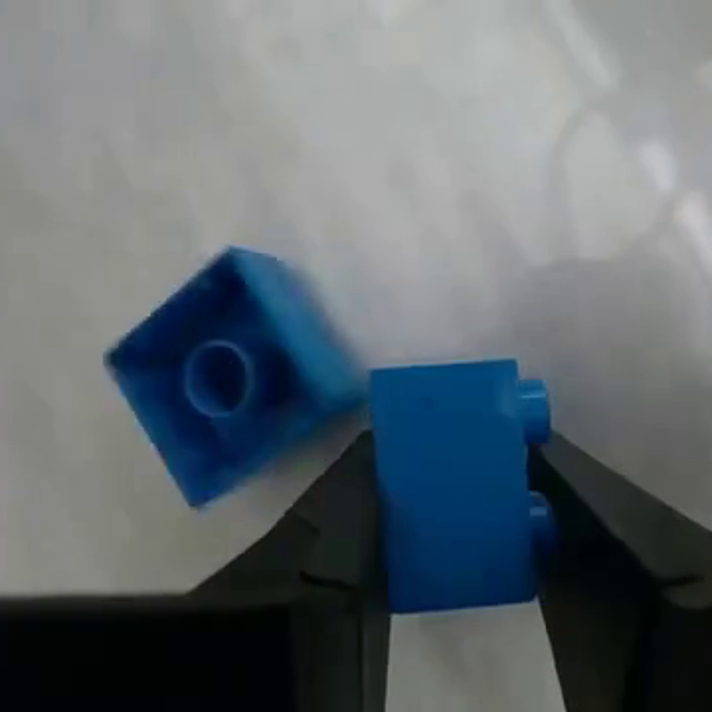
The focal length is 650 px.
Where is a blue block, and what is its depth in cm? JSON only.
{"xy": [236, 372], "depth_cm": 11.6}
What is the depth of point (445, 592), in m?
0.08
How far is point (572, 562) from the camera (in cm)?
7.8
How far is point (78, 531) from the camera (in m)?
0.15
